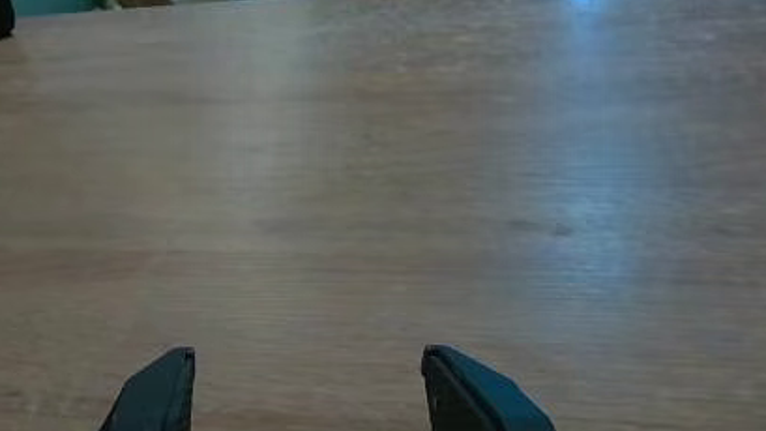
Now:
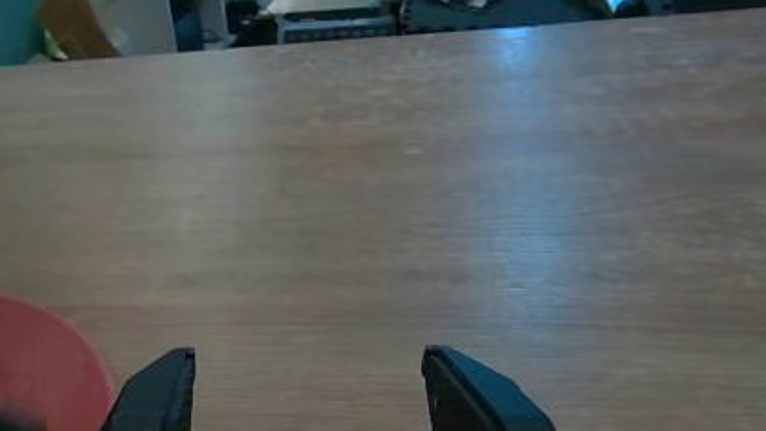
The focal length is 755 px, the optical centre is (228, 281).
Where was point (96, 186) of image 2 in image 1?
[169, 131]
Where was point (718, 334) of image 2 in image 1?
out of view
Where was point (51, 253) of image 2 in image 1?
[126, 198]
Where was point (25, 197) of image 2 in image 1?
[96, 142]
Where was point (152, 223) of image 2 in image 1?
[229, 169]
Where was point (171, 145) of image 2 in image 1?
[245, 91]
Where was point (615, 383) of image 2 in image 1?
[747, 343]
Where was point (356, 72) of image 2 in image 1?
[439, 17]
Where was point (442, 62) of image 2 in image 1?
[533, 7]
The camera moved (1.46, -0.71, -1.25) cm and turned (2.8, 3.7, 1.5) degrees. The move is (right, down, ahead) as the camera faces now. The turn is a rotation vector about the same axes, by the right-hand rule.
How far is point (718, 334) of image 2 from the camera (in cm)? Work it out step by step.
In image 1: out of view, so can't triangulate
Depth ≈ 25.5 cm
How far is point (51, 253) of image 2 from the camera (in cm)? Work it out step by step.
In image 1: (126, 198)
Lens distortion: small
Corrected for the turn = (126, 198) rotated by (-2.8, -3.7, -1.5) degrees = (75, 238)
Shift in x = 75 - 51 = 24 px
Pixels from centre = 75 - 228 = -153 px
Depth = (focal length * move right - pixels from centre * move ahead) / shift = (755 * 1.46 - (-153) * (-1.25)) / 24 = (1102.3 - 191.25) / 24 = 911.05 / 24 = 38.0 cm
